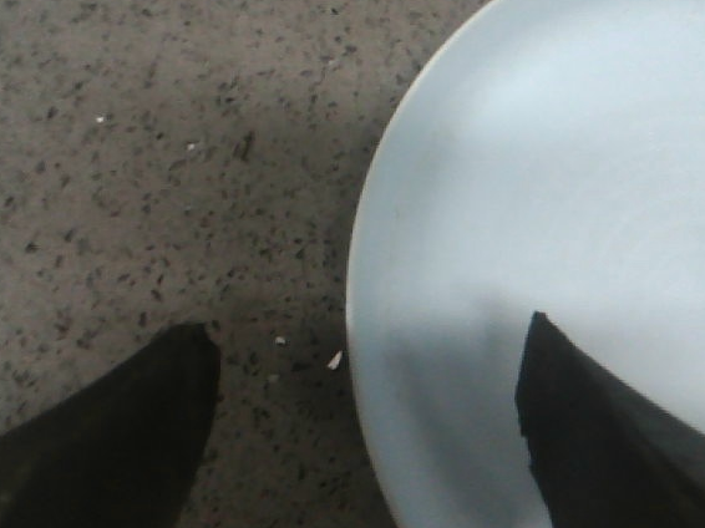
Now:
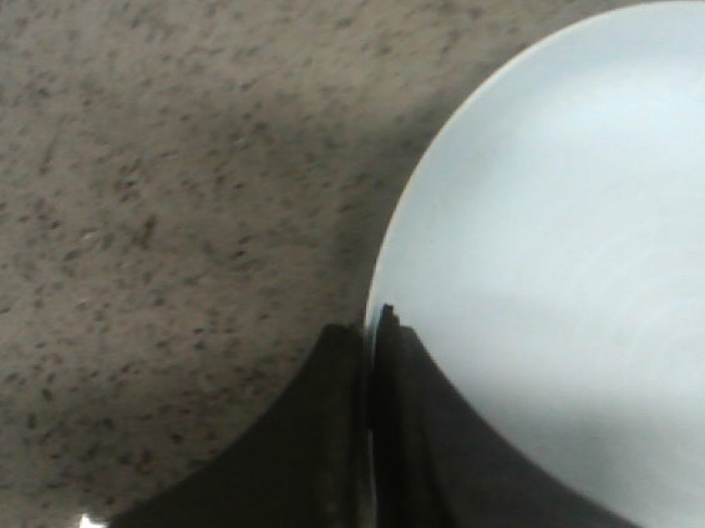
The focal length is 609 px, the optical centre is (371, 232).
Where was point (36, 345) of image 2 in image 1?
[145, 248]
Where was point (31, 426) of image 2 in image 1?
[143, 326]
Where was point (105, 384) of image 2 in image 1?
[211, 287]
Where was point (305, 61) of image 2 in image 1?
out of view
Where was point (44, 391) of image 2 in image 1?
[154, 292]
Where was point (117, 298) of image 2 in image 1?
[221, 206]
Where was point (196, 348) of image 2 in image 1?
[296, 256]
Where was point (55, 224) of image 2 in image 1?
[160, 134]
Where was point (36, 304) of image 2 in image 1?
[145, 209]
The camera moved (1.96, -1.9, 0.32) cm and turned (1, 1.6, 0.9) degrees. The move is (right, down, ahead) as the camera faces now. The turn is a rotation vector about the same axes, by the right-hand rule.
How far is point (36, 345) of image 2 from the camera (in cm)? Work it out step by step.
Same point in image 1: (145, 248)
Lens distortion: small
With the camera's turn undone = (145, 248) rotated by (-1, -1.6, -0.9) degrees = (126, 263)
Disparity in x = 126 − 36 = 90 px
Pixels from centre = 126 − 371 = -245 px
Depth = (focal length × move right − pixels from centre × move ahead) / disparity = (609 × 1.96 − (-245) × 0.32) / 90 = (1193.64 − (-78.4)) / 90 = 1272.04 / 90 = 14.1 cm
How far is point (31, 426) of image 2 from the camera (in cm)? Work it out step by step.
Same point in image 1: (143, 326)
Lens distortion: small
With the camera's turn undone = (143, 326) rotated by (-1, -1.6, -0.9) degrees = (124, 342)
Disparity in x = 124 − 31 = 93 px
Pixels from centre = 124 − 371 = -247 px
Depth = (focal length × move right − pixels from centre × move ahead) / disparity = (609 × 1.96 − (-247) × 0.32) / 93 = (1193.64 − (-79.04)) / 93 = 1272.68 / 93 = 13.7 cm
